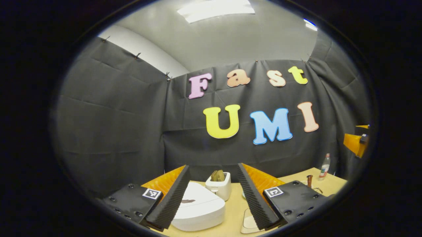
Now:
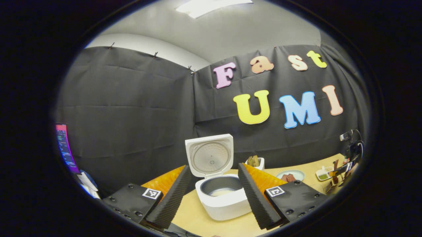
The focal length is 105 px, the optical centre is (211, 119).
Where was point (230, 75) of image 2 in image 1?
[204, 87]
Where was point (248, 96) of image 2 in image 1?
[218, 109]
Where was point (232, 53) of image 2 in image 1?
[212, 64]
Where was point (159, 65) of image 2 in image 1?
[138, 67]
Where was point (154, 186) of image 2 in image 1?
on the gripper
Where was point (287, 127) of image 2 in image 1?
[256, 143]
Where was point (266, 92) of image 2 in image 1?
[238, 107]
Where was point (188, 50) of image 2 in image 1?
[172, 56]
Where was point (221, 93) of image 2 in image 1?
[192, 104]
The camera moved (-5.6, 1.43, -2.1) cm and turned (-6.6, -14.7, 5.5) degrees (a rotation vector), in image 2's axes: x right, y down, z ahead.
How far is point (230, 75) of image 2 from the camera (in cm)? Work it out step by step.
Match in image 1: (204, 87)
Lens distortion: too large to triangulate
Estimated depth ≈ 113.7 cm
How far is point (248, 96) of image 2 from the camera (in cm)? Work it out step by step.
Match in image 1: (218, 109)
Lens distortion: too large to triangulate
Estimated depth ≈ 98.5 cm
